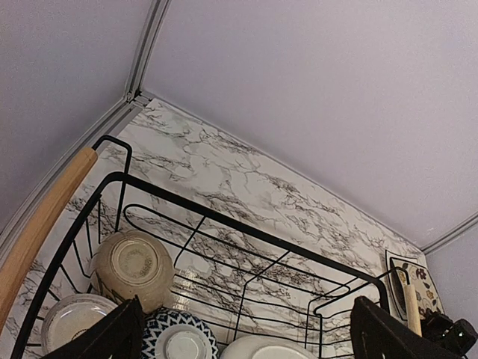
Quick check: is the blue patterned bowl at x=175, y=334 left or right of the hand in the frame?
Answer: left
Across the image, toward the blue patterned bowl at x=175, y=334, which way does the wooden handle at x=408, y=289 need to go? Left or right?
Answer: left
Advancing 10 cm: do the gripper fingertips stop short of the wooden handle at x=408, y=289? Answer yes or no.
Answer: yes
